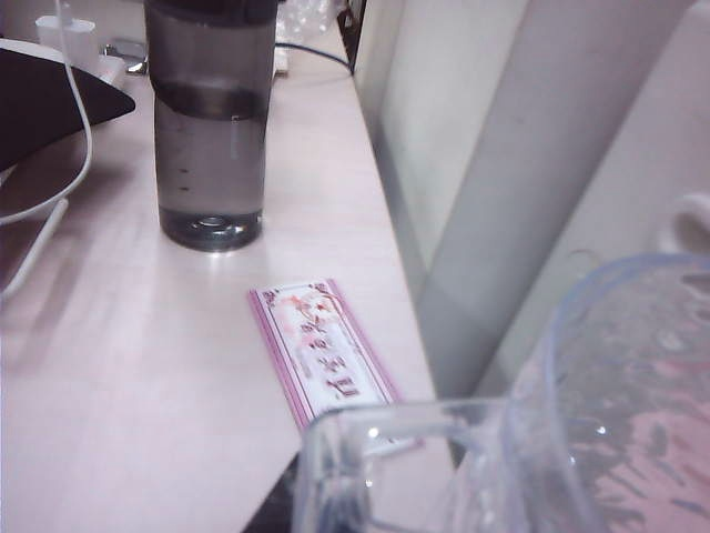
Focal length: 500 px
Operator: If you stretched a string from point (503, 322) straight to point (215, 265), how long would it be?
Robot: 10.0 inches
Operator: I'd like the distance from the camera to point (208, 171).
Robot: 12.4 inches
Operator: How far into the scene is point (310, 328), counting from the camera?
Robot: 12.1 inches
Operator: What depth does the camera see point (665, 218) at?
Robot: 10.7 inches
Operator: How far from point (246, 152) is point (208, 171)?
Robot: 1.1 inches
